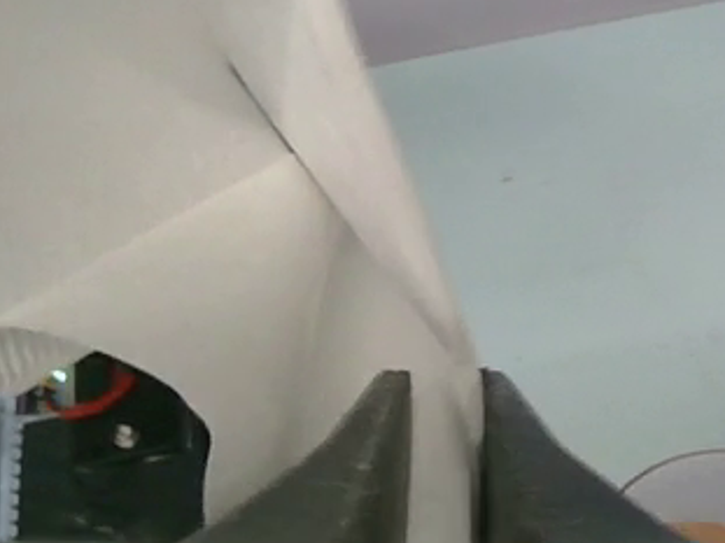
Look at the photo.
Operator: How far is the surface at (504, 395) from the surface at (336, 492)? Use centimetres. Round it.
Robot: 4
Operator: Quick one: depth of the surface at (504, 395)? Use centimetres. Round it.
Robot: 13
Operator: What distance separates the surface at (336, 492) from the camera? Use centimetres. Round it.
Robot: 9
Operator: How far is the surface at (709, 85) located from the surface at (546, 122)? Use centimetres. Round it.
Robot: 15
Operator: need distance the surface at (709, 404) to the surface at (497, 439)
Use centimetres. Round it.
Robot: 52
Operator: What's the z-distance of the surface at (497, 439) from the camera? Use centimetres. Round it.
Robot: 11
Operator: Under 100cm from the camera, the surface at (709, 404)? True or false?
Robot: True
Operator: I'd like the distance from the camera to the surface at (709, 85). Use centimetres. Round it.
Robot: 78
